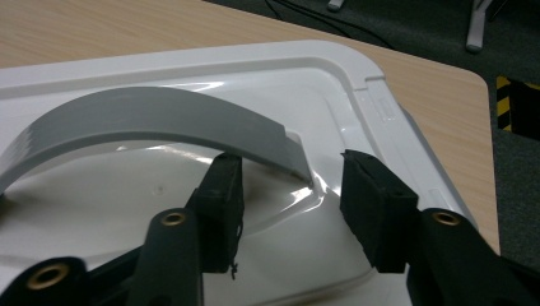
Depth estimate for the spot at pixel (479, 182), please. Use a full sentence.
=> The spot at pixel (479, 182) is at a depth of 10.7in.
Do you think the spot at pixel (375, 13) or the spot at pixel (443, 66) is closer to the camera? Use a full sentence.
=> Of the spot at pixel (443, 66) and the spot at pixel (375, 13), the one nearer the lens is the spot at pixel (443, 66).
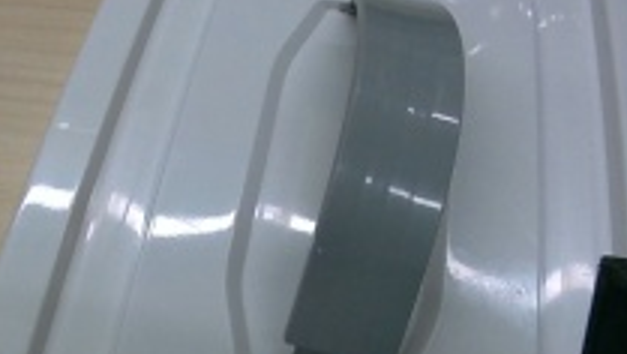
Depth estimate for the spot at pixel (406, 217), please. Use a full sentence.
=> The spot at pixel (406, 217) is at a depth of 5.5in.
Do you think the spot at pixel (301, 13) or the spot at pixel (538, 349) is closer to the camera? Use a full sentence.
=> Of the spot at pixel (538, 349) and the spot at pixel (301, 13), the one nearer the lens is the spot at pixel (538, 349).
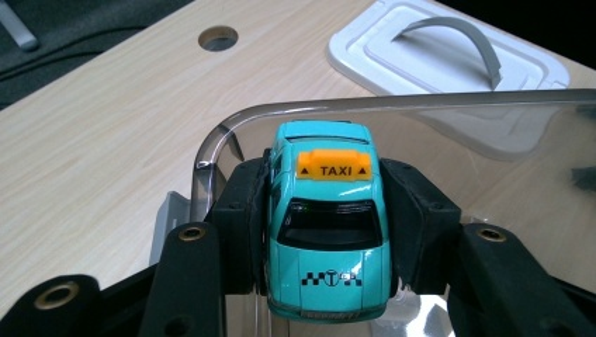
Depth estimate for the toy taxi @ (326, 238), please. Use a full sentence.
=> The toy taxi @ (326, 238) is at a depth of 3.3in.
Do you think the spot at pixel (321, 14) or the spot at pixel (65, 242) is closer to the camera? Use a full sentence.
=> Of the spot at pixel (65, 242) and the spot at pixel (321, 14), the one nearer the lens is the spot at pixel (65, 242).
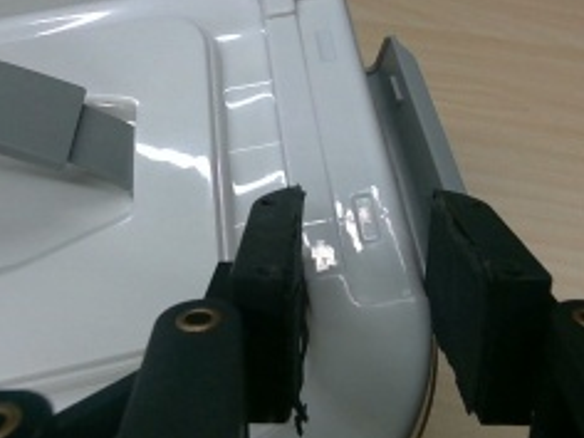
Depth estimate for the spot at pixel (560, 231), please. Use a full sentence.
=> The spot at pixel (560, 231) is at a depth of 9.7in.
Do you think the spot at pixel (463, 45) or the spot at pixel (63, 236) is closer to the camera? Use a full sentence.
=> Of the spot at pixel (63, 236) and the spot at pixel (463, 45), the one nearer the lens is the spot at pixel (63, 236).
